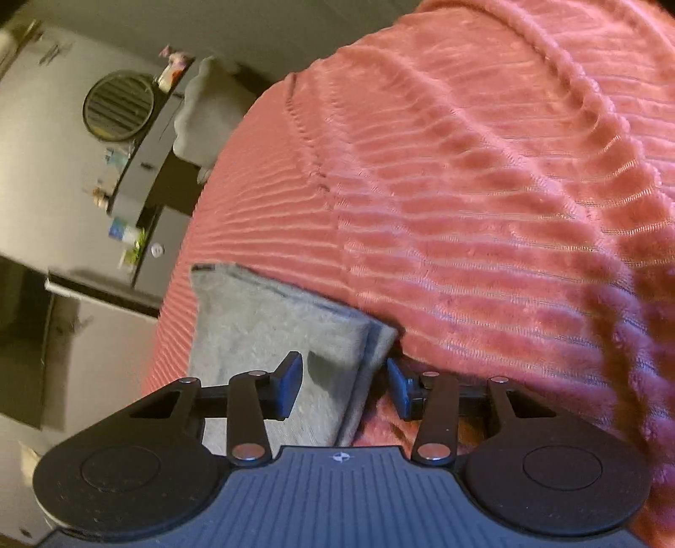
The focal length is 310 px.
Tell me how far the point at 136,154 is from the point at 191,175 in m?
0.316

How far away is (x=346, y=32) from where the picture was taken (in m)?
0.871

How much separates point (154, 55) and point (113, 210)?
948 millimetres

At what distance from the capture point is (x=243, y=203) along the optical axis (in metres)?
0.360

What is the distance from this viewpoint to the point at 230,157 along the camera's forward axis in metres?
0.493

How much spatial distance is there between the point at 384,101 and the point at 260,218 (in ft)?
0.540

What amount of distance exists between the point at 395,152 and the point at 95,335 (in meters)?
2.050

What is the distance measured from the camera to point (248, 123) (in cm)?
49.2

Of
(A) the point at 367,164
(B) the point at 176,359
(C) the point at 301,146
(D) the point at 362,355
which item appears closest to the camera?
(D) the point at 362,355

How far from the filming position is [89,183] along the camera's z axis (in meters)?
1.255

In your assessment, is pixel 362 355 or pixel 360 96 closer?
pixel 362 355

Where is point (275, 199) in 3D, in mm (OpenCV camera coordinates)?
(-62, -83, 288)

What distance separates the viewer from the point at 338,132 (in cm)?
23.7

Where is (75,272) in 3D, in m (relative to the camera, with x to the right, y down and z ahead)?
(-1.481, -0.084, 1.292)

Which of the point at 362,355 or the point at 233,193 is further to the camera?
the point at 233,193

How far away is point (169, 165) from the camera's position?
1278mm

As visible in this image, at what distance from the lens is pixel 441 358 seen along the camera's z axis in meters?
0.127
